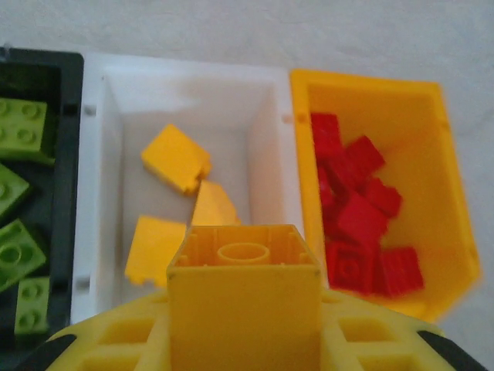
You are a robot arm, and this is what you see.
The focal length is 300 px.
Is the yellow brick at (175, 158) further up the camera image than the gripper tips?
Yes.
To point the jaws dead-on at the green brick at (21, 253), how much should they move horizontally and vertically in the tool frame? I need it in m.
It's 0.138 meters left and 0.046 meters down.
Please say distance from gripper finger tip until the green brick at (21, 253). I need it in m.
It's 0.167 meters.
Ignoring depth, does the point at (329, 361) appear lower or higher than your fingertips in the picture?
The point at (329, 361) is lower in the picture.
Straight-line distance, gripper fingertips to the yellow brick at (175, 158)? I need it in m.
roughly 0.137 meters
